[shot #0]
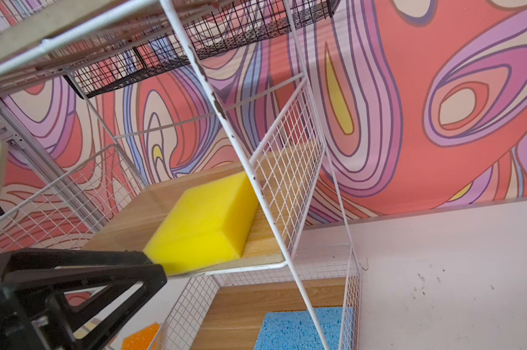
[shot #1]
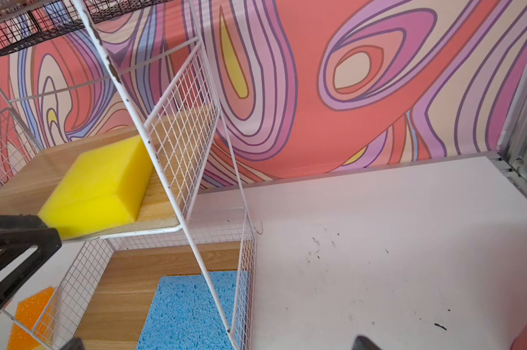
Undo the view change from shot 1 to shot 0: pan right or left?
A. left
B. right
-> B.
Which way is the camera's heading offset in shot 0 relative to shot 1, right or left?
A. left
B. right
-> A.
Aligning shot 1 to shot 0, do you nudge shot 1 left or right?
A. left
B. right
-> B.
